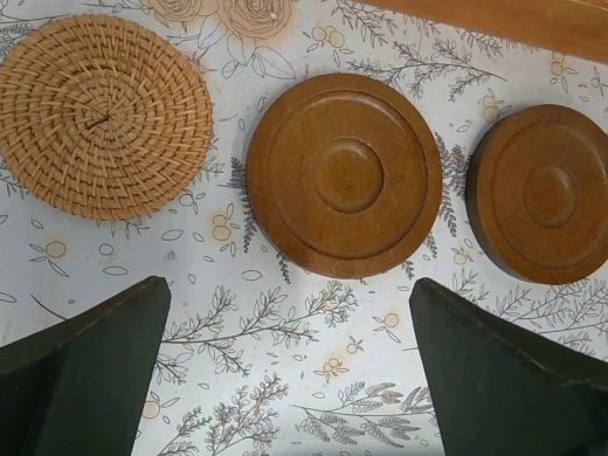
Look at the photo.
Let me know the depth of the tan woven coaster seen at x=101, y=108. Give it in cm. Number only. Answer: 21.4
What's the range from the camera to the brown coaster seen at x=345, y=174 in cm? Number only. Answer: 24.4
From this photo, how wide is the brown coaster seen at x=345, y=174 in cm? Number only. Answer: 10.8
How far should the jaws open to grab the tan woven coaster seen at x=101, y=108 in cm? Number only. Answer: 9.8
